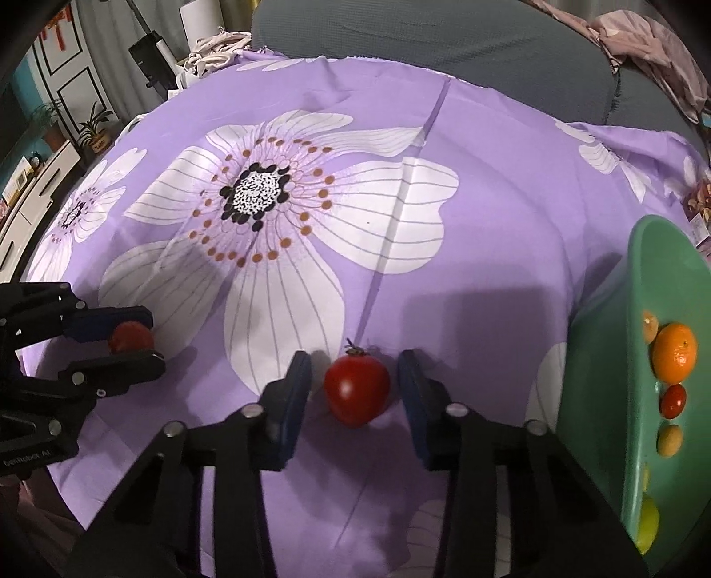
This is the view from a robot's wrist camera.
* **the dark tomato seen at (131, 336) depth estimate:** 100 mm.
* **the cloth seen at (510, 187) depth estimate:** 143 mm.
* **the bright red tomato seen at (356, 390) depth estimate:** 100 mm.
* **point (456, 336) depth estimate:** 115 mm.
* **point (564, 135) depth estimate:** 240 mm.
